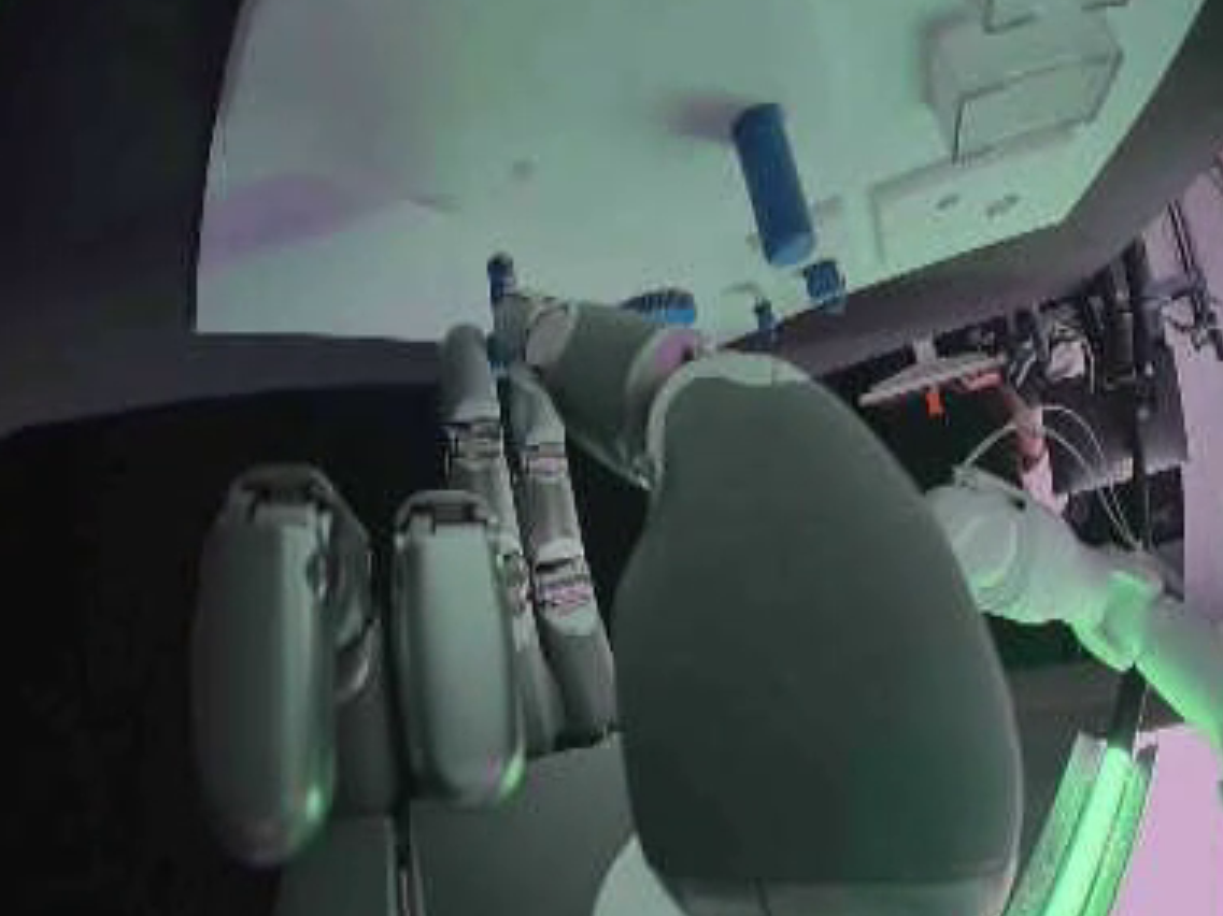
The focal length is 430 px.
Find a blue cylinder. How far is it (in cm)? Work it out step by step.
Position in the image: (785, 224)
Opposite edges: (754, 109), (795, 265)
Size in the image = √((795 − 754)² + (265 − 109)²) = 161 px
Actual size ≈ 4.3 cm
Distance = focal length × actual size ÷ size in the image = 430 × 4.3 ÷ 161 = 11.5 cm
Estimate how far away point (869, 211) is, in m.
0.191
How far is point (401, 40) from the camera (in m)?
0.067
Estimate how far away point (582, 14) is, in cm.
7.6
